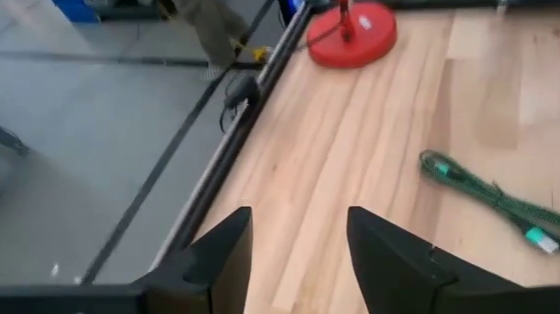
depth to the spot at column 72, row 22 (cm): 336.8
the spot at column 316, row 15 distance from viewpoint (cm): 63.1
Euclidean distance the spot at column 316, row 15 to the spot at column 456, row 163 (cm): 40.4
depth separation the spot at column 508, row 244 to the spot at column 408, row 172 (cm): 7.6
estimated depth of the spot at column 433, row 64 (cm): 48.2
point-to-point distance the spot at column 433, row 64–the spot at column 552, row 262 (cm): 29.8
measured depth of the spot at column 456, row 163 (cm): 37.0
